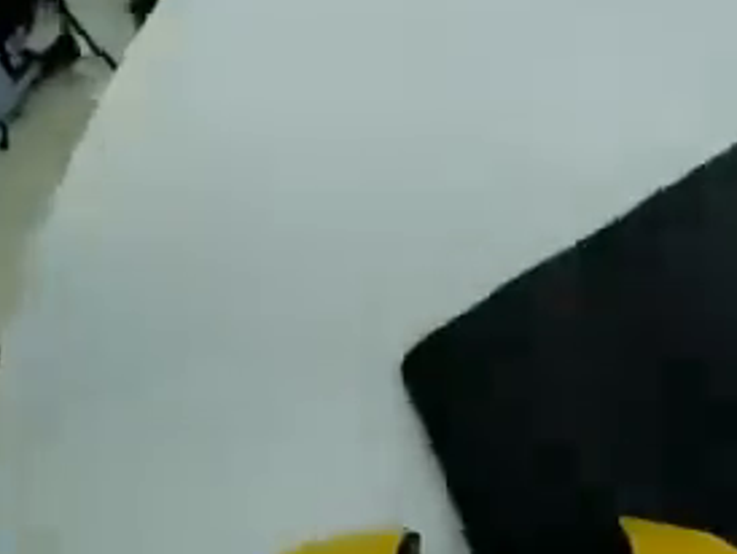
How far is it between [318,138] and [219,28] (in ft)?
0.40

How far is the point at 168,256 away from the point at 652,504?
0.18 metres

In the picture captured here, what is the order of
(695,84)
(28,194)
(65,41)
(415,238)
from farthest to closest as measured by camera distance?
(65,41) → (28,194) → (695,84) → (415,238)

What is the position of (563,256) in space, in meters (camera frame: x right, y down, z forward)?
(0.062, -0.006, 0.175)

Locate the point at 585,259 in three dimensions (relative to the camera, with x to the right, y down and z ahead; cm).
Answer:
(6.9, -0.6, 17.3)

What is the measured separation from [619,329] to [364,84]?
15.2 cm

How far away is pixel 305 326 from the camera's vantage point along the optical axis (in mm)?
180

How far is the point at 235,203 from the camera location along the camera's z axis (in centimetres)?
21.3

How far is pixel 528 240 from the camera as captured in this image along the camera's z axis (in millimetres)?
185

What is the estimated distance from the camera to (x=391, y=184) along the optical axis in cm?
20.7

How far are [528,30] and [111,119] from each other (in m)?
0.21

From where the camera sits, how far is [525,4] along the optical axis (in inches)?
10.46

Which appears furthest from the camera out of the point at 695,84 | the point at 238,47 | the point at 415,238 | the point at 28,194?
the point at 28,194

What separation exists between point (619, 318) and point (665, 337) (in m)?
0.01

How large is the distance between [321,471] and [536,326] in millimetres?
76

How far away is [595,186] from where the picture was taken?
19.3 centimetres

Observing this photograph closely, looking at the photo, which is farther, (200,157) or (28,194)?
(28,194)

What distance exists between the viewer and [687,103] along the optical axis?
0.696 feet

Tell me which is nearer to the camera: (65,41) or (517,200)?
(517,200)

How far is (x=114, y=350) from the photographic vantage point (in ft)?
0.61

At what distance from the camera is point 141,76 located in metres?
0.28

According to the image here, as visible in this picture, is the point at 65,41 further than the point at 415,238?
Yes

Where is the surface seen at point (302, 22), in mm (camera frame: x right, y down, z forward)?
(-40, -131, 279)
